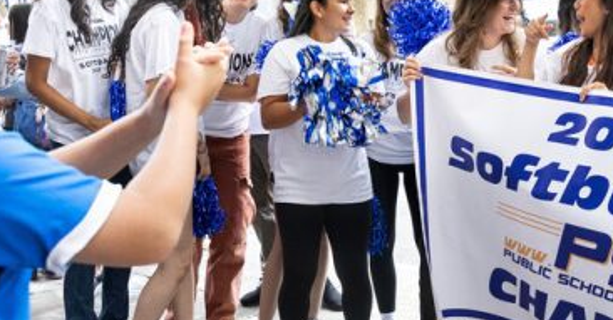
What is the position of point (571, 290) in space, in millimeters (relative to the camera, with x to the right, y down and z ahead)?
(979, 486, 3365)

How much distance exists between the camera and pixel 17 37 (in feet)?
25.0

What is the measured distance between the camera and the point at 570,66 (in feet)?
12.8

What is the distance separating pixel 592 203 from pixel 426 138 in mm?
885

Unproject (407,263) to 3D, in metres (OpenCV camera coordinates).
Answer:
(0.73, 0.74, 6.66)

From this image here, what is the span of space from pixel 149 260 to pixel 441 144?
2.41m

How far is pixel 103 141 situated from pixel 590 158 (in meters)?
1.90

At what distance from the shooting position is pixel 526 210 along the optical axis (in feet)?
11.4

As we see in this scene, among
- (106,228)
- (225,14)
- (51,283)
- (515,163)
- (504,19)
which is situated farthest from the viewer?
(51,283)

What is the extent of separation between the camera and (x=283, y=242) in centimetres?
440

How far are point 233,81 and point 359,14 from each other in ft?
59.2

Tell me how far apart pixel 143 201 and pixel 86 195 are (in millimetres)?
96

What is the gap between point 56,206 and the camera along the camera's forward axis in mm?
1469

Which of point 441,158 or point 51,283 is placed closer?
point 441,158

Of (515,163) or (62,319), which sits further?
(62,319)

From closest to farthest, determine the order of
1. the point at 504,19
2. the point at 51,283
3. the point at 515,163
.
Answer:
the point at 515,163, the point at 504,19, the point at 51,283

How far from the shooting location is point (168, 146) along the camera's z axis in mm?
1626

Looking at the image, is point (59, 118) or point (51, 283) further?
point (51, 283)

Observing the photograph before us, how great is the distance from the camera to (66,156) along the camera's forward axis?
2048 mm

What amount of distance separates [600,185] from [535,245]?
39cm

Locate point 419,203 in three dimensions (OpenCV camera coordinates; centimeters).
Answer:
(52, 20, 423)

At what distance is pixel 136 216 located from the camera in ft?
5.05

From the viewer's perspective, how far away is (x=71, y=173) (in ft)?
4.98
